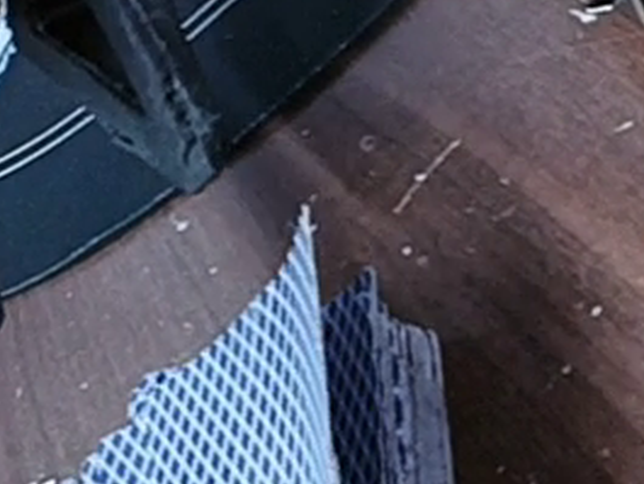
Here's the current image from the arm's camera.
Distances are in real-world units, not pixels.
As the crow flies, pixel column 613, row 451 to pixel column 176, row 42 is 3.8 inches.
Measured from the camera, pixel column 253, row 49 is 8.0 inches away.
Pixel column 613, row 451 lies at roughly 4.6 inches from the camera.
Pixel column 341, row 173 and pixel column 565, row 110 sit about 1.9 inches from each other.
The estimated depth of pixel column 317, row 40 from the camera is 7.4 inches.
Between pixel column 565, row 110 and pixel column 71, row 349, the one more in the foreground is pixel column 565, row 110.
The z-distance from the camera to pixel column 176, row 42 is 5.3 inches.
